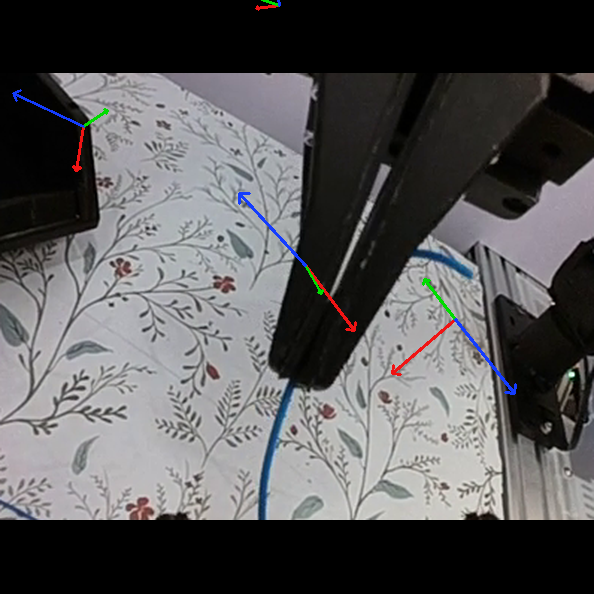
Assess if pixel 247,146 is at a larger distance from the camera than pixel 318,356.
Yes
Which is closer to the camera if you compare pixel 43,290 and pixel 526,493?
Pixel 43,290
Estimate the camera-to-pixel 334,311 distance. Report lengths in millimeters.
96 mm
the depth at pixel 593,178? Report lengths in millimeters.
558 mm
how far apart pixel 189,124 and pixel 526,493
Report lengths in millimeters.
467 mm
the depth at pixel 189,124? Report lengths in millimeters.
498 mm
